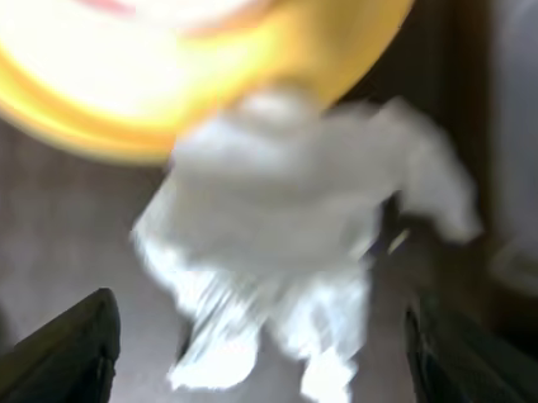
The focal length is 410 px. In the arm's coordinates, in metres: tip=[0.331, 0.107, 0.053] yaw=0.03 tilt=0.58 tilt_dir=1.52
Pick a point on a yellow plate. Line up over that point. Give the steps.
Yellow plate: at (324, 33)
Spot straight below the gripper: (246, 296)
Gap right in the picture ≈ 0.028 m
Gap up in the picture ≈ 0.095 m
Picture right, in the arm's axes = (cos(yaw), sin(yaw)) = (cos(0.03), sin(0.03)) = (1.000, 0.030)
Picture up, in the arm's axes = (-sin(yaw), cos(yaw)) = (-0.030, 1.000)
Move = gap right * picture right + gap up * picture up = 0.028 * (1.000, 0.030) + 0.095 * (-0.030, 1.000) = (0.025, 0.096) m
New position = tip + move = (0.331, 0.107) + (0.025, 0.096) = (0.356, 0.203) m
Distance to move = sqrt(0.025^2 + 0.096^2) = 0.099 m
Lined up before moving (within 0.02 m)? 0.099 >= 0.02, so no
